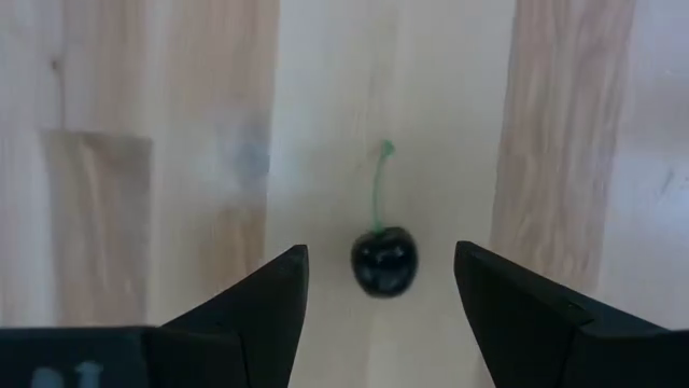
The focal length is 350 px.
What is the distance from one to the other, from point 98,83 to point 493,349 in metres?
0.153

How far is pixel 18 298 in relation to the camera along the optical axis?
0.424 ft

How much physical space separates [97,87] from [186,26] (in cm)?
3.9

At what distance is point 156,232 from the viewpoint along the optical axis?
5.11 inches

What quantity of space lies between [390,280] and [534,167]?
7.3 centimetres

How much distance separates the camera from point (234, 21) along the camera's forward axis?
0.126 metres

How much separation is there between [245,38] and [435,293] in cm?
12.0

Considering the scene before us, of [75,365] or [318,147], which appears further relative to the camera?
[318,147]

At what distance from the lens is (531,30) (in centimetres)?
13.2

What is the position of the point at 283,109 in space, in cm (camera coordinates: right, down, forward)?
(-2.4, -3.3, 12.9)

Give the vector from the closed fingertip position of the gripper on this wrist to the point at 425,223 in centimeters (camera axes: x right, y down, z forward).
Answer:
(2.0, -0.9, 2.5)

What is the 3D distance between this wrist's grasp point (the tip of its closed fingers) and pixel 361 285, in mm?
18

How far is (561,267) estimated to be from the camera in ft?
0.457

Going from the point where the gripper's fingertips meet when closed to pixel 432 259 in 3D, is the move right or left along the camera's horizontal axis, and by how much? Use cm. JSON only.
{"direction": "right", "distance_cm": 2.3}

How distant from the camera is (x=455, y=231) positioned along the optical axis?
0.136 meters

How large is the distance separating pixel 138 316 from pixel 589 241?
7.06 inches

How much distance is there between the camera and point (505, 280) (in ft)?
0.252

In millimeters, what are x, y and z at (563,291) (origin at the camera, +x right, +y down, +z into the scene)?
(44, 19, 71)

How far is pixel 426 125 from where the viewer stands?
0.132 meters

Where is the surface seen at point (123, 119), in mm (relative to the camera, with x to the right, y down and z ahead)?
(-82, -29, 126)

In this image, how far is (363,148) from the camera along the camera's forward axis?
132 millimetres

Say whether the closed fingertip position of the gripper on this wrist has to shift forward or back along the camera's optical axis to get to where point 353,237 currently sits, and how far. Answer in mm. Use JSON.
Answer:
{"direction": "forward", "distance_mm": 24}

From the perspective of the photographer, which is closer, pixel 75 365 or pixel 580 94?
pixel 75 365

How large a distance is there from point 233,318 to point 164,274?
86 millimetres

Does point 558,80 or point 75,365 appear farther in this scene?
point 558,80
